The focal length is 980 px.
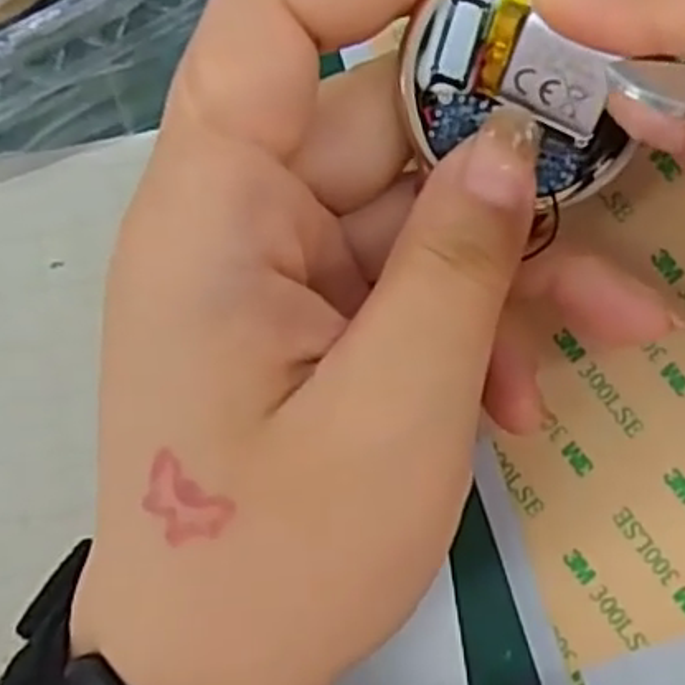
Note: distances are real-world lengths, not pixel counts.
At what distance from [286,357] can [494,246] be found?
36mm

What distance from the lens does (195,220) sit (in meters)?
0.139

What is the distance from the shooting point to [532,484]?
7.85 inches

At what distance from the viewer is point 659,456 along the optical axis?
0.196m

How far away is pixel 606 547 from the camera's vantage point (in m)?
0.196

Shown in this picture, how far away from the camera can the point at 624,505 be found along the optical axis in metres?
0.196

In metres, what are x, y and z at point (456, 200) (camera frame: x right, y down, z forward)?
(0.018, -0.023, 0.152)

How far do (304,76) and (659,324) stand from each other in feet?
0.244

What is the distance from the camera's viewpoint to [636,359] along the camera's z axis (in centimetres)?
19.7

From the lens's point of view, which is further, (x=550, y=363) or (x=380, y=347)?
(x=550, y=363)

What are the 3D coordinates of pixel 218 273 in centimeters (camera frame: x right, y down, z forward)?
(-1.7, -1.0, 13.9)

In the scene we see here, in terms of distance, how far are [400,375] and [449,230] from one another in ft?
0.084

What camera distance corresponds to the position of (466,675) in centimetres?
20.3

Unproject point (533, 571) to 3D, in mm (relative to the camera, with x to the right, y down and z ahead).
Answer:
(40, 46, 200)

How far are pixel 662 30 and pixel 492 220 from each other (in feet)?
0.125

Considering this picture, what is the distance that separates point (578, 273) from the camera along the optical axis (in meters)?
0.169

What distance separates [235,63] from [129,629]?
8.6 centimetres

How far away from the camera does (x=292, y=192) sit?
0.491 feet
